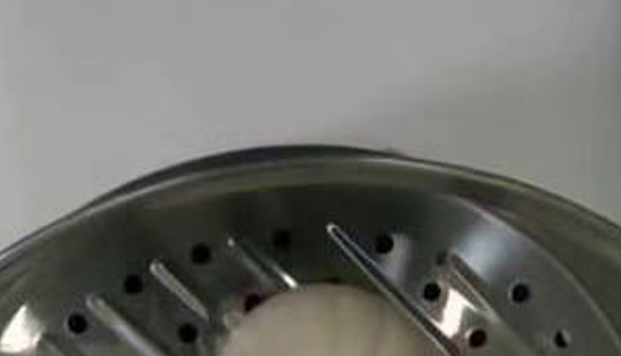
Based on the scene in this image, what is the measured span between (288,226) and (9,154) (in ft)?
0.65

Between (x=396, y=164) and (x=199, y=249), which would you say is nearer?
(x=396, y=164)

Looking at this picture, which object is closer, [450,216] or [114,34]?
[450,216]

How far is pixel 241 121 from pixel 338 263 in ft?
0.52

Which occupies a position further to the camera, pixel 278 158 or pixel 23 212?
pixel 23 212

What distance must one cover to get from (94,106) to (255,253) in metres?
0.17

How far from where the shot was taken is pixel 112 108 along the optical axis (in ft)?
1.19

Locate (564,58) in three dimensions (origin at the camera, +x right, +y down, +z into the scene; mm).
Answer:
(144, -66, 394)

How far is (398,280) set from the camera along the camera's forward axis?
0.778ft

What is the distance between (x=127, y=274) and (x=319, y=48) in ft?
0.64

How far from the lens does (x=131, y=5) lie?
0.36 m

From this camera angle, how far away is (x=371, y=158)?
0.524 ft

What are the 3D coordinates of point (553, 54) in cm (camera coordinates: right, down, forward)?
(13.7, -6.9, 39.3)

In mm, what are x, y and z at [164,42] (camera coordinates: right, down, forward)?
(-77, -71, 364)

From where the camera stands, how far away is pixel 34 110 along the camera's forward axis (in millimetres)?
357

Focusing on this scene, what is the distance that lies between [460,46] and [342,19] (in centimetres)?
6.8

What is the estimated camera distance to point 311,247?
232 millimetres

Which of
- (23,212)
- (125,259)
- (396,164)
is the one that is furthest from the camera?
(23,212)

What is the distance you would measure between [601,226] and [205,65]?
0.807 feet

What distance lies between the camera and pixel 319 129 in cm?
37.7

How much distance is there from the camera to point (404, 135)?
384mm

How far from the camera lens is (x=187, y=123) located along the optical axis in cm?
36.8

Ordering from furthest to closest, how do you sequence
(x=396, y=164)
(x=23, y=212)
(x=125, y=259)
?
1. (x=23, y=212)
2. (x=125, y=259)
3. (x=396, y=164)
